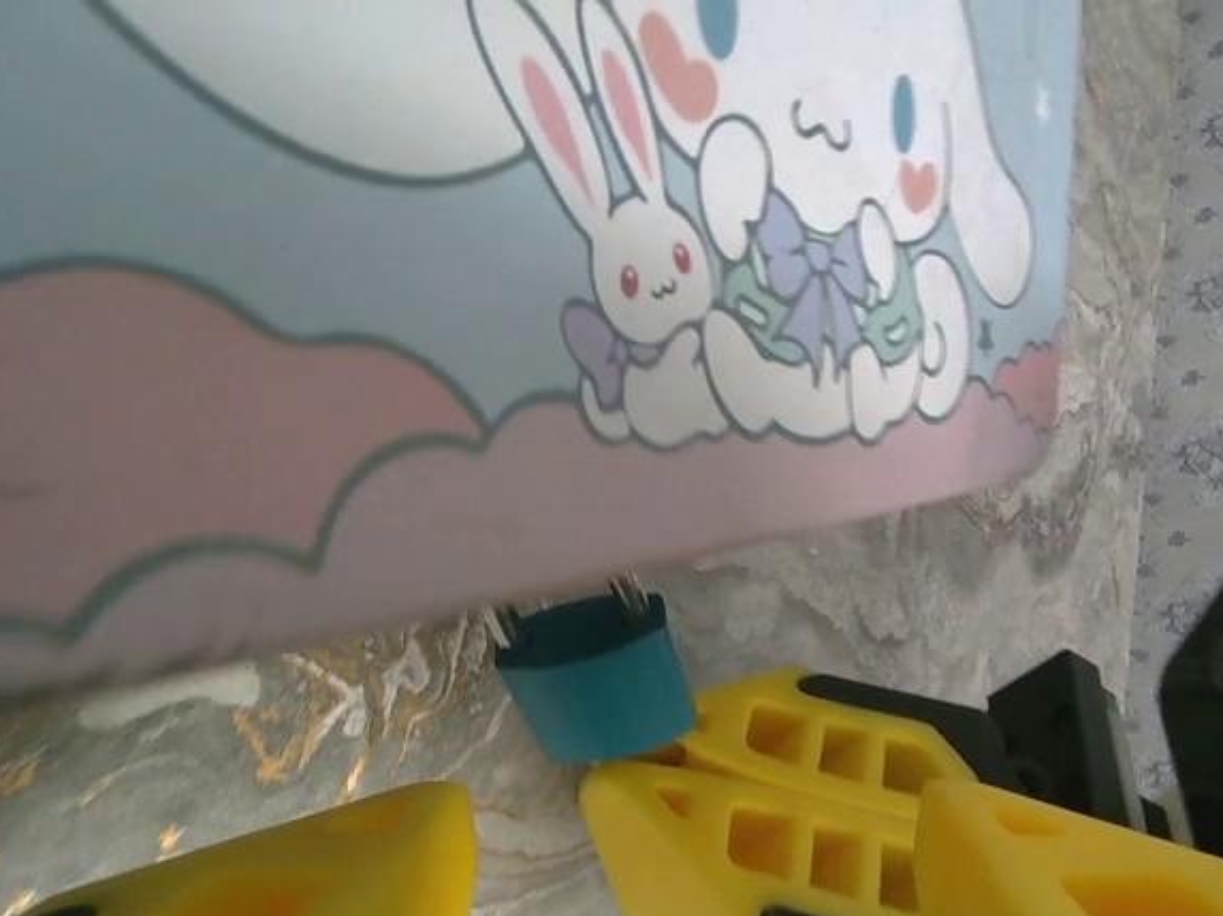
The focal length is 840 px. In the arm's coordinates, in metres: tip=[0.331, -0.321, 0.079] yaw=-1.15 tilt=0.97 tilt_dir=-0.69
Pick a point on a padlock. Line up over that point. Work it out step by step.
Padlock: pixel (602, 680)
Where the gripper would land: (375, 716)
Error right in the image: about 0.010 m
Error up in the image: about 0.011 m
Image right, in the arm's axes = (cos(yaw), sin(yaw)) = (cos(-1.15), sin(-1.15)) = (0.408, -0.913)
Image up, in the arm's axes = (-sin(yaw), cos(yaw)) = (0.913, 0.408)
Move = error right * image right + error up * image up = 0.010 * (0.408, -0.913) + 0.011 * (0.913, 0.408) = (0.014, -0.005) m
Target = tip + move = (0.331, -0.321) + (0.014, -0.005) = (0.345, -0.326) m
Length of the move = sqrt(0.014^2 + (-0.005)^2) = 0.015 m
Lined up to begin with (within 0.02 m)? 0.015 < 0.02, so yes
